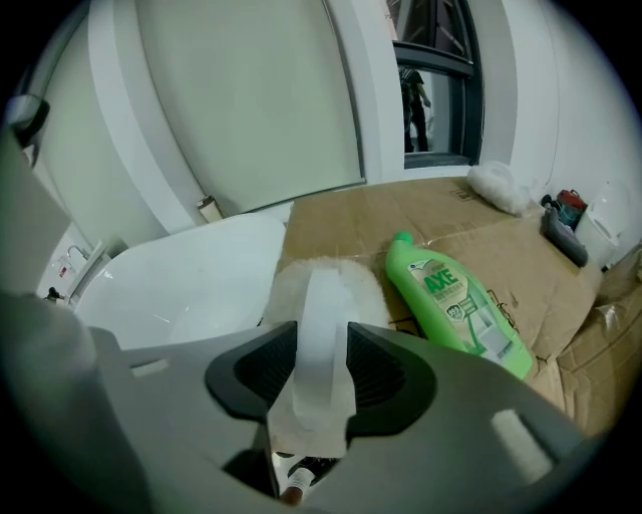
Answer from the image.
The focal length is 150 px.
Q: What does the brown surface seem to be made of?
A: Cardboard
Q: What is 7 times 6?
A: 42
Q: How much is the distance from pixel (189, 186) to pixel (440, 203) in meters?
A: 0.976
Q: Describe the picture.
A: A gripper holds a white object with a fluffy head near a white basin, with a green AXE bottle lying on brown cardboard beside it.
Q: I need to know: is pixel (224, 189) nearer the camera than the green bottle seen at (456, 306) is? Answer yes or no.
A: No
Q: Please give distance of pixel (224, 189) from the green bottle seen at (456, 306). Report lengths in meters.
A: 0.909
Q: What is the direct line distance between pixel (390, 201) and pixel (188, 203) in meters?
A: 0.816
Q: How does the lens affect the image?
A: The wide-angle lens bends straight lines and leaves the corners dark.
